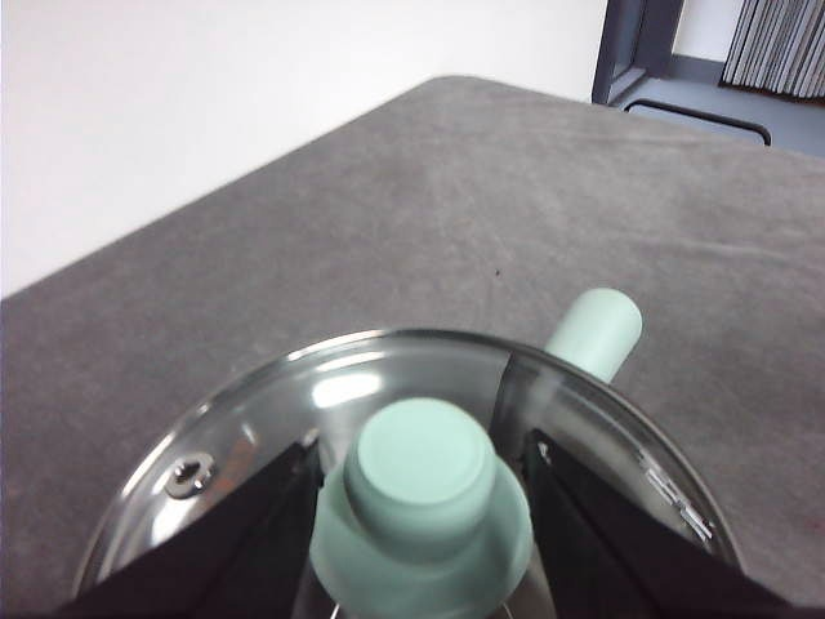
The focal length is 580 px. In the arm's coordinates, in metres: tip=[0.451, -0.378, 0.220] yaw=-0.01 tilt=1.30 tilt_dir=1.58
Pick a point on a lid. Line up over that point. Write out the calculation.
Lid: at (322, 390)
Where the gripper would land: (426, 450)
Error right in the picture ≈ -0.038 m
Error up in the picture ≈ 0.064 m
Picture right, in the arm's axes = (cos(yaw), sin(yaw)) = (cos(-0.01), sin(-0.01)) = (1.000, -0.010)
Picture up, in the arm's axes = (-sin(yaw), cos(yaw)) = (0.010, 1.000)
Move = error right × picture right + error up × picture up = -0.038 × (1.000, -0.010) + 0.064 × (0.010, 1.000) = (-0.037, 0.064) m
Target = tip + move = (0.451, -0.378) + (-0.037, 0.064) = (0.414, -0.314) m
Length of the move = √((-0.037)² + 0.064²) = 0.074 m
Lined up already (within 0.02 m)? 0.074 ≥ 0.02, so no
